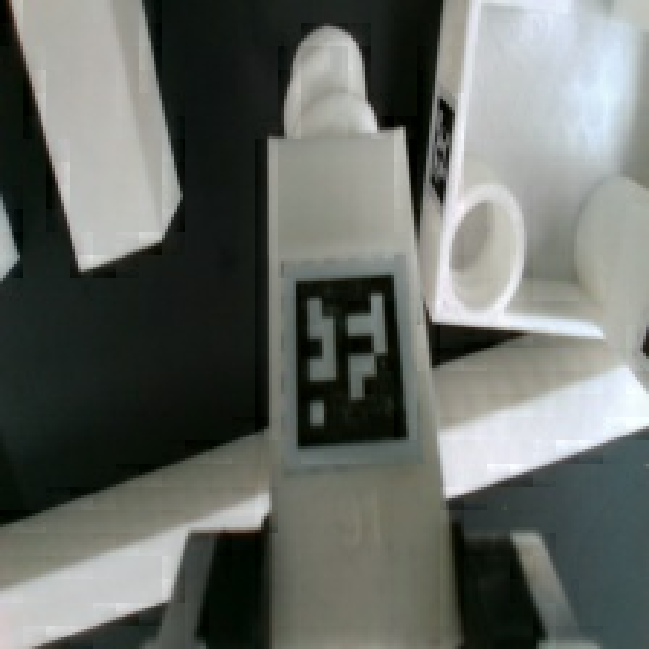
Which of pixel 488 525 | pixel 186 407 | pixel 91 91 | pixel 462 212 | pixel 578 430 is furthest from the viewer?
pixel 488 525

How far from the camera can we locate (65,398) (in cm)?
21.0

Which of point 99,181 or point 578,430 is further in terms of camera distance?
point 578,430

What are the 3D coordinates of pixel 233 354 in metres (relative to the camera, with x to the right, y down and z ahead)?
(-0.044, 0.009, 0.211)

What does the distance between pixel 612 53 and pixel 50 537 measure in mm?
271

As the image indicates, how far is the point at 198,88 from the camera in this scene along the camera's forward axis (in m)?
0.182

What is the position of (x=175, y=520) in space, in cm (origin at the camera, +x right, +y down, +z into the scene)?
(-6.7, 4.9, 20.0)

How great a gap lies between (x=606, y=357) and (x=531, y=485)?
2.45 inches

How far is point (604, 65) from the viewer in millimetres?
188

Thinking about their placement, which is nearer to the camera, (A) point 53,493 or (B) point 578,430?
(B) point 578,430

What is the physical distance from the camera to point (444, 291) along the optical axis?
0.175 meters

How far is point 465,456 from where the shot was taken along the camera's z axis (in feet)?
0.638

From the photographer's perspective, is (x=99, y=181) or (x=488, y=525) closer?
(x=99, y=181)

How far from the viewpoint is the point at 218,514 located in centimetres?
19.6

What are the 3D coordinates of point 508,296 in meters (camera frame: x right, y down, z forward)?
(0.070, -0.005, 0.180)

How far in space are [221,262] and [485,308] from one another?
0.111 meters

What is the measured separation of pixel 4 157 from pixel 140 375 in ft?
0.237

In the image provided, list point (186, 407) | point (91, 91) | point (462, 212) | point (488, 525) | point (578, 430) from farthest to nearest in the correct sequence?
point (488, 525), point (186, 407), point (578, 430), point (462, 212), point (91, 91)

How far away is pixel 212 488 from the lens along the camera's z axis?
206 mm

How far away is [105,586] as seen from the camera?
0.656 feet

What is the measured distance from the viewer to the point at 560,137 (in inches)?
7.63

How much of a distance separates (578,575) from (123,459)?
244 mm

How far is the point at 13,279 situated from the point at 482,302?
7.71 inches
